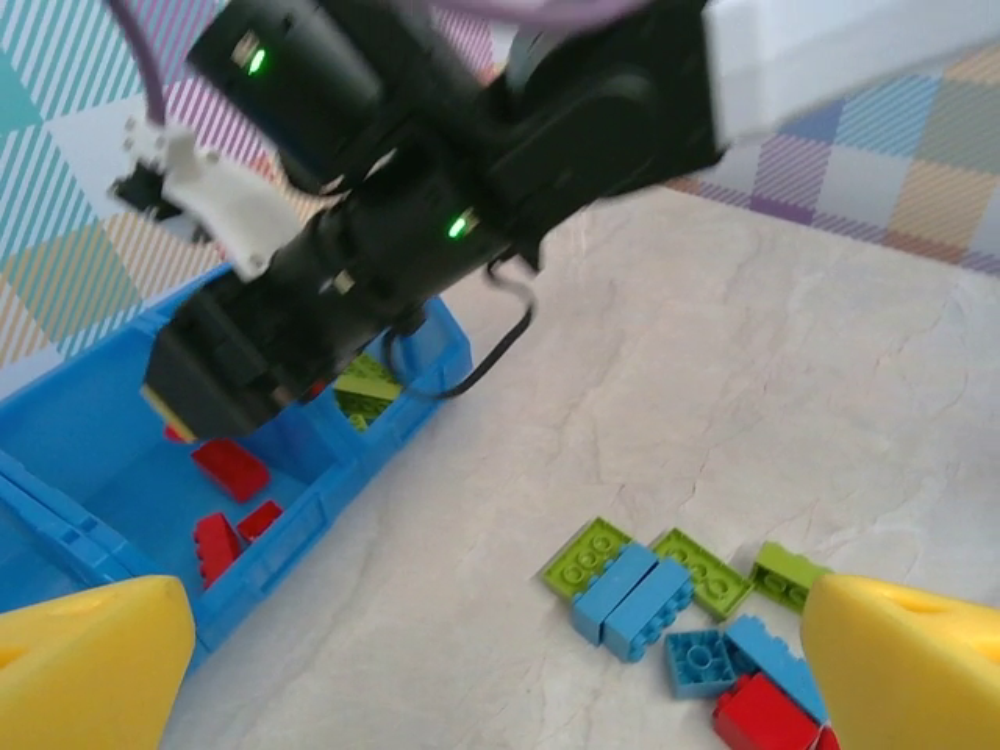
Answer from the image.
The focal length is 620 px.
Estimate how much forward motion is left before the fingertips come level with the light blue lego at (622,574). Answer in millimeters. 229 millimeters.
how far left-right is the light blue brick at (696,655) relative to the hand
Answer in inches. Right: 4.8 inches.
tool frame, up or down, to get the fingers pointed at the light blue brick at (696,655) Down.
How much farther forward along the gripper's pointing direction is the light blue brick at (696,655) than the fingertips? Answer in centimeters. 18.5 centimeters.
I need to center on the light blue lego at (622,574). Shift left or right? Right.
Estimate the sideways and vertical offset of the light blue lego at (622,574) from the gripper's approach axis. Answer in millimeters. Right: 84 millimeters; down: 213 millimeters.
